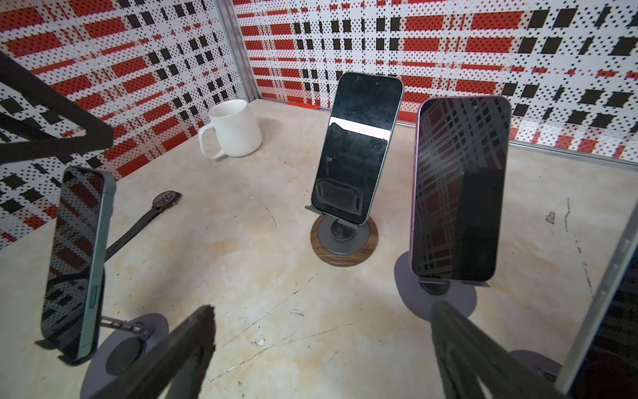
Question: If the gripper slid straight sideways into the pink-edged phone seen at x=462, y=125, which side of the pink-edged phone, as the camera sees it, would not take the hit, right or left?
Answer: Right

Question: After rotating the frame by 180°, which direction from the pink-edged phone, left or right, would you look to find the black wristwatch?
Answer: Right

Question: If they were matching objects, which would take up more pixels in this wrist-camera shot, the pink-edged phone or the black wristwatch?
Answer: The pink-edged phone

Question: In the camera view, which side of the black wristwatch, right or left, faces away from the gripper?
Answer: Left

